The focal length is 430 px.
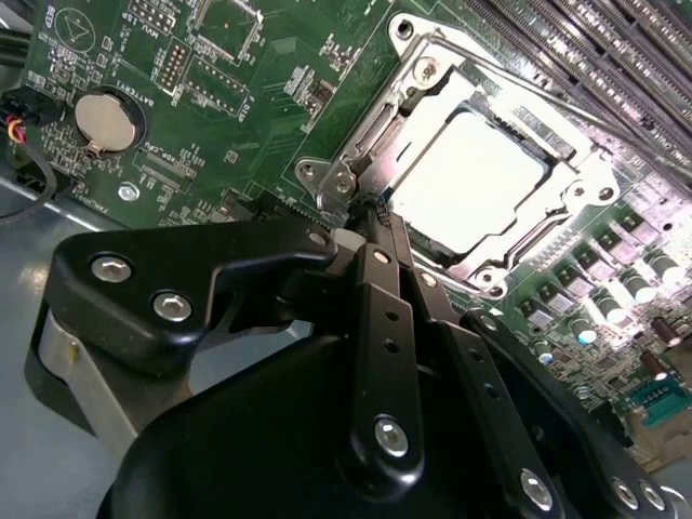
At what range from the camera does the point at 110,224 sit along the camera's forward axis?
6.78 inches

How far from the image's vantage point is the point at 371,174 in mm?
151

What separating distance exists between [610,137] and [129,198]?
17.7cm

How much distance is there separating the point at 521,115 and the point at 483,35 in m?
0.029

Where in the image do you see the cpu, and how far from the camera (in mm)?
[476, 178], 148 mm

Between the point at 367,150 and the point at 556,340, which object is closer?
the point at 367,150

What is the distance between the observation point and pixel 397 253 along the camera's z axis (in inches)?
5.28

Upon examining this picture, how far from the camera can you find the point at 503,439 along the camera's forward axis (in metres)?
0.074

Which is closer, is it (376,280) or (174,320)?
(174,320)

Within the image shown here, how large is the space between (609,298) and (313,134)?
143mm

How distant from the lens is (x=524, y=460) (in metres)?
0.072

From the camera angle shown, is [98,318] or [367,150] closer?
[98,318]

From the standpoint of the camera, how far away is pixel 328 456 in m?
0.066

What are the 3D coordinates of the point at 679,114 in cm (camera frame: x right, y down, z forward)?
(11.0, -4.7, 13.9)

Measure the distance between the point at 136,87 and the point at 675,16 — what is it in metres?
0.168

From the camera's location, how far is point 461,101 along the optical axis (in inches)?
5.32

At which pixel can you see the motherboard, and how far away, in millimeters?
[239,65], 139 millimeters

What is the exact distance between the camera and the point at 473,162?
14.5 cm

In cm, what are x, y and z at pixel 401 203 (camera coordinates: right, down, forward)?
(2.1, -1.9, 15.5)
